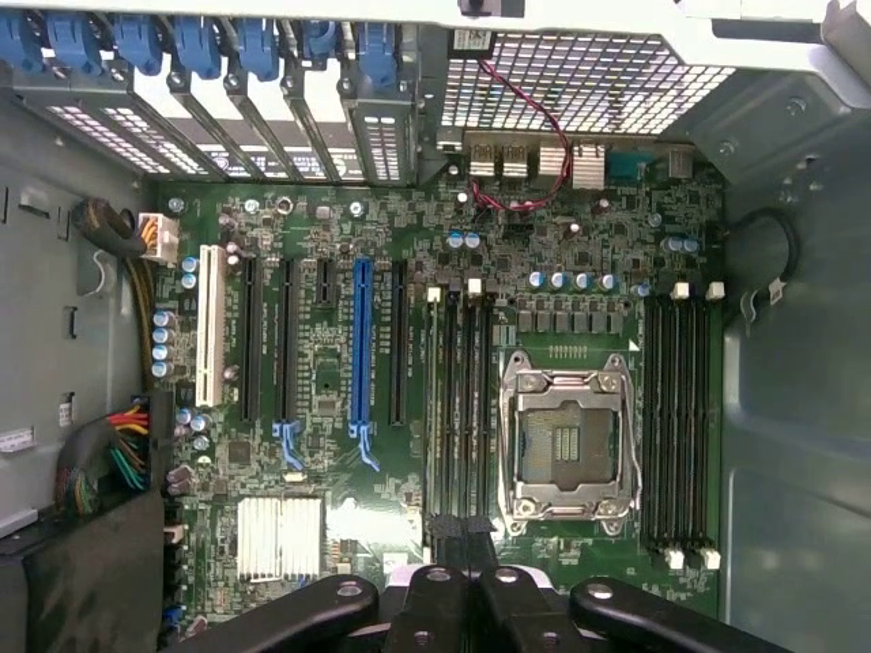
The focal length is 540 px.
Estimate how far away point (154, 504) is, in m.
0.262
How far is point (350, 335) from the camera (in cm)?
30.0
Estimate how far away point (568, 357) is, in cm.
30.5
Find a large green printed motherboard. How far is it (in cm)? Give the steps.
Location: (464, 286)
Endpoints: (179, 404), (720, 395)
Apparent size = √((720 − 179)² + (404 − 395)²) = 541 px
Physical size ≈ 30.6 cm
Depth = focal length × physical size / apparent size = 540 × 30.6 / 541 = 30.5 cm
